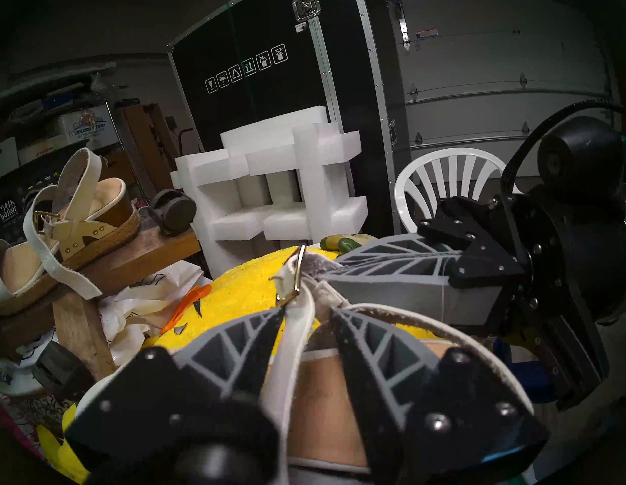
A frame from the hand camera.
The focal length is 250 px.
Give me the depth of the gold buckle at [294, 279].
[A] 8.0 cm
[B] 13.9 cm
[B] 13.9 cm

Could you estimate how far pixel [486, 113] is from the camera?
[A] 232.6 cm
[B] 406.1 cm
[A] 232.6 cm

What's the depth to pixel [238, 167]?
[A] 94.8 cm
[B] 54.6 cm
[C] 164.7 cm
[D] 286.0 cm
[A] 94.8 cm

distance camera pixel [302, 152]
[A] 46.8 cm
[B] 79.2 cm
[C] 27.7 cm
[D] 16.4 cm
[B] 79.2 cm

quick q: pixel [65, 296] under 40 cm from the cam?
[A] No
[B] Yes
[B] Yes

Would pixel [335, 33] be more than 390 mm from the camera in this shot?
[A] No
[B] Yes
[B] Yes

